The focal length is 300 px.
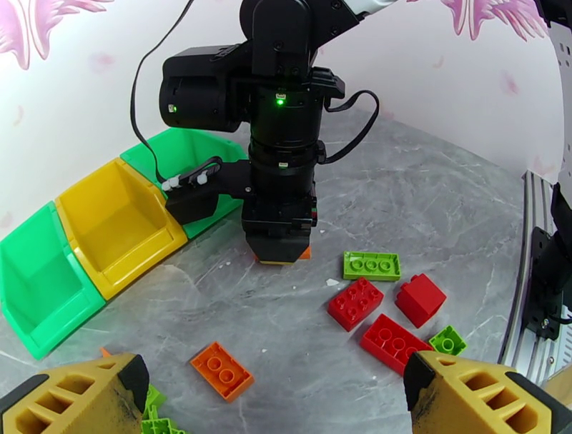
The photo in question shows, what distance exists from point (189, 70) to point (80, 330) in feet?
0.995

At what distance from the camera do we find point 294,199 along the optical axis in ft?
0.834

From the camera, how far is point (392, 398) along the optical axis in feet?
0.720

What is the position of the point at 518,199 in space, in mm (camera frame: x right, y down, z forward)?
(425, -48, 391)

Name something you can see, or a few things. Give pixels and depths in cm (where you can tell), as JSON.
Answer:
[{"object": "lime lego", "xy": [372, 265], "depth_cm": 31.9}, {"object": "orange lego", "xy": [305, 253]}]

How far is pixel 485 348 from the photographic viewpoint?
0.771 feet

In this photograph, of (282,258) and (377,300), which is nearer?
(377,300)

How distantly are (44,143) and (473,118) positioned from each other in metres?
0.876

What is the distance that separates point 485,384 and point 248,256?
303 millimetres

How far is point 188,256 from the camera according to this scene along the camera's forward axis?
352 millimetres

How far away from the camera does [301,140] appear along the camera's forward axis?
0.210 m

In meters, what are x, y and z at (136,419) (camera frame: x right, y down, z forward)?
(-0.048, 0.065, 0.076)

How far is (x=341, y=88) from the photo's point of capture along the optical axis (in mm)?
195

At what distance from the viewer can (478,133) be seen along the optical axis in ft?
1.682

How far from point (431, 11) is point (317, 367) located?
2.197 ft

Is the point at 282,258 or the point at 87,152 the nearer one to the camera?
the point at 282,258

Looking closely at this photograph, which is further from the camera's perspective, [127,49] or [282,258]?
[127,49]

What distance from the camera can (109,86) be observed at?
47.8 centimetres
